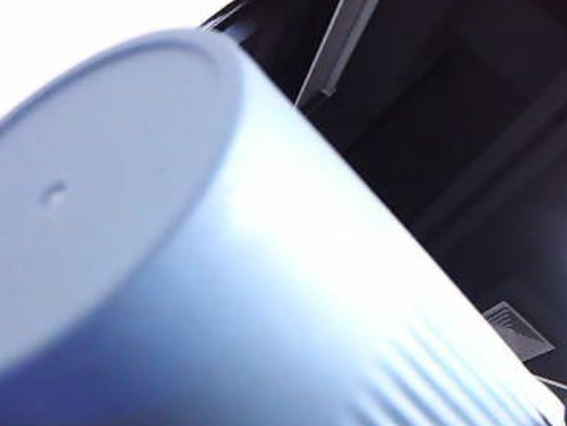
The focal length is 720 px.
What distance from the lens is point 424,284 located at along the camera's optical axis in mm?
106

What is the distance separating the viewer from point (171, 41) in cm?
10.0

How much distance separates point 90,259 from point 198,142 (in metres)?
0.02

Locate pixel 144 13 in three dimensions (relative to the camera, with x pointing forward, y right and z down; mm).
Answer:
(1361, -251, -361)

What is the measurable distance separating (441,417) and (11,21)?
3.860 ft

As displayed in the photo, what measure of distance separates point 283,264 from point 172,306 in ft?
0.05

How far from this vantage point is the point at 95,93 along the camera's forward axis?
0.10 metres

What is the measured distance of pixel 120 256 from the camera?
7.9 cm

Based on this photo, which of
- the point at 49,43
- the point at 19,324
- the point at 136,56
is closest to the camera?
the point at 19,324

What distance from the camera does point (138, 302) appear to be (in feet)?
0.25

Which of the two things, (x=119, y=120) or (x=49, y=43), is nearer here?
(x=119, y=120)

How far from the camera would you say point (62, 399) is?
7.9cm

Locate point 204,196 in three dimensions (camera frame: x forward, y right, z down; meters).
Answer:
(0.080, -0.009, -0.002)

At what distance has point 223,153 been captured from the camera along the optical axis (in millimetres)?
83

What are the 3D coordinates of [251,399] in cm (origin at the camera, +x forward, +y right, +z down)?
(8.5, -0.4, 2.3)

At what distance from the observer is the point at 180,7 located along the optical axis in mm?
1425

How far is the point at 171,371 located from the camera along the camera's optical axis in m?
0.08

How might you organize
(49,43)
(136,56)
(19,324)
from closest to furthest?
(19,324)
(136,56)
(49,43)

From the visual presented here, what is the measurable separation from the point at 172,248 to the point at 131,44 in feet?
0.13

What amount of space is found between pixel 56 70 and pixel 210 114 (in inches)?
50.75

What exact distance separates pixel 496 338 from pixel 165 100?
0.228 feet

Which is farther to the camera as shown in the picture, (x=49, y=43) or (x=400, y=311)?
(x=49, y=43)

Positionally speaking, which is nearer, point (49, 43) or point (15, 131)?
point (15, 131)
